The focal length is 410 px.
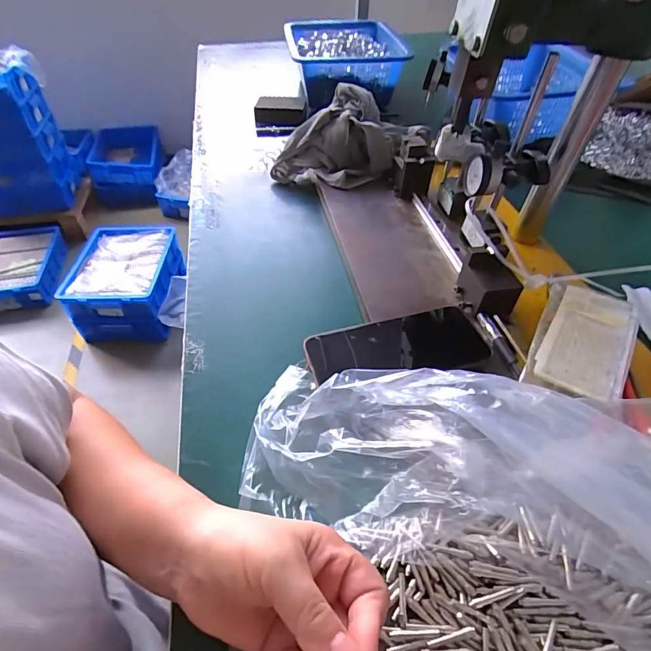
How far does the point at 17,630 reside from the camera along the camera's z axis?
0.165 meters

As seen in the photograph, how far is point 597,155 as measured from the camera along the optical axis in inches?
27.12

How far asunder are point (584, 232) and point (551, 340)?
39.8 centimetres

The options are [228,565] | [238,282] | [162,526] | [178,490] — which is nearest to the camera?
[228,565]

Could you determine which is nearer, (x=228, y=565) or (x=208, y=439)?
(x=228, y=565)

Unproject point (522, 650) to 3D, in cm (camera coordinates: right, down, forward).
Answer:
(11.5, 19.0, 23.3)

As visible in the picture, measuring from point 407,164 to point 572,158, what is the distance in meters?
0.192

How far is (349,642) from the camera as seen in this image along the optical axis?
0.616 feet

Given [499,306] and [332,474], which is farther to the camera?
[499,306]

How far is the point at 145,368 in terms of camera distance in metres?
1.388

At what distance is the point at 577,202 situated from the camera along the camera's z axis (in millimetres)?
631

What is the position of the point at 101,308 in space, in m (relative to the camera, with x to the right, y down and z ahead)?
(-0.758, -0.055, 1.361)

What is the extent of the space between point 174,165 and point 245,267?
6.046ft

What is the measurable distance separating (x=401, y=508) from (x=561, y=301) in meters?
0.252

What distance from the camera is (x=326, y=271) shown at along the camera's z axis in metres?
0.517

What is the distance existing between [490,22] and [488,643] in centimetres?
42.2

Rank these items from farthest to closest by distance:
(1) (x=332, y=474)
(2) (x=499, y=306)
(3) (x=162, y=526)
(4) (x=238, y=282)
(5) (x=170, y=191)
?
1. (5) (x=170, y=191)
2. (4) (x=238, y=282)
3. (2) (x=499, y=306)
4. (1) (x=332, y=474)
5. (3) (x=162, y=526)

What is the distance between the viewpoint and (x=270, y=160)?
75.7 cm

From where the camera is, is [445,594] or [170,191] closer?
[445,594]

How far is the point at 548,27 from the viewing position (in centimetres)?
33.2

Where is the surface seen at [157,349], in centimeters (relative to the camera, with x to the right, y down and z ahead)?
(-58.7, 8.5, 140.7)

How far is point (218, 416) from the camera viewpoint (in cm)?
35.6

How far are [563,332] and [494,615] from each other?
0.239 metres
